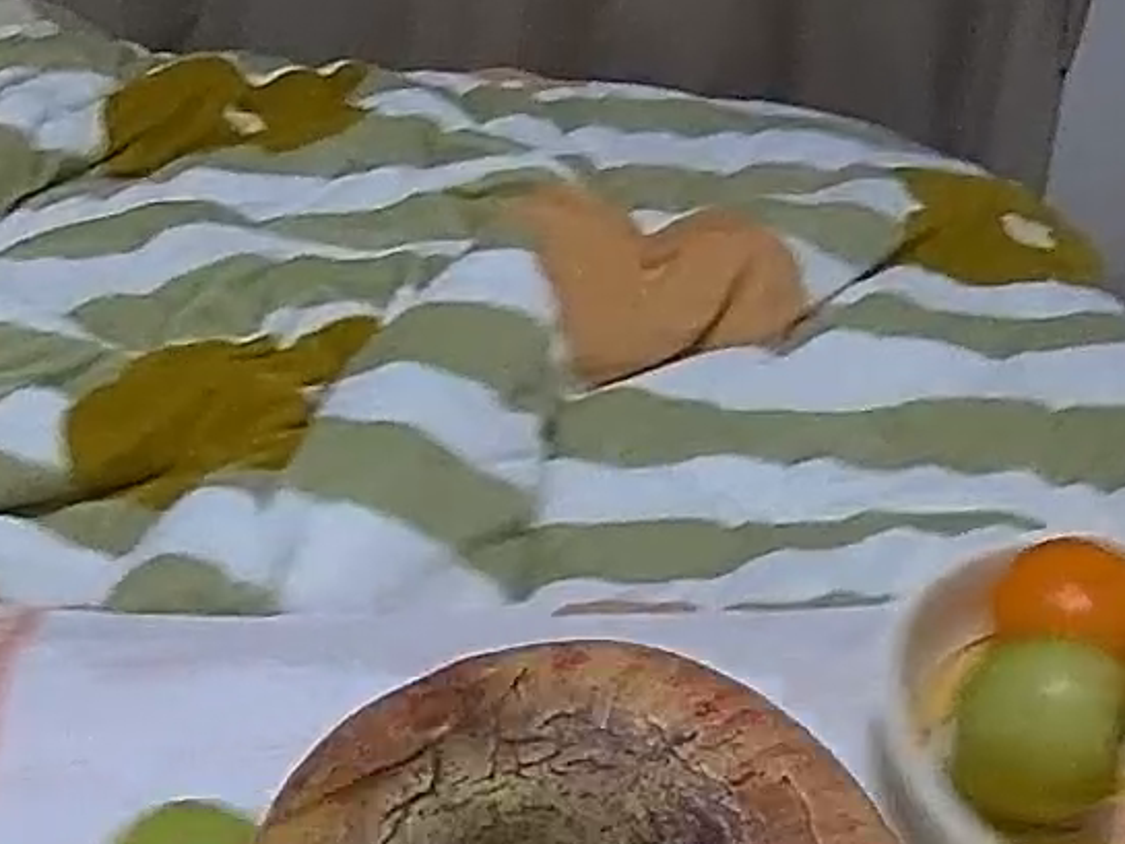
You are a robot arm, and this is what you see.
Give your best guess for how wide the green fruit at pixel (1037, 719) is. In centimetres, please. Tell me briefly.
Side to side, the width of the green fruit at pixel (1037, 719) is about 4.9 cm.
Please report the distance between the lens and the green fruit at pixel (1037, 719). In centimetres, please. Tell me briefly.
The z-distance from the camera to the green fruit at pixel (1037, 719) is 42.3 cm.
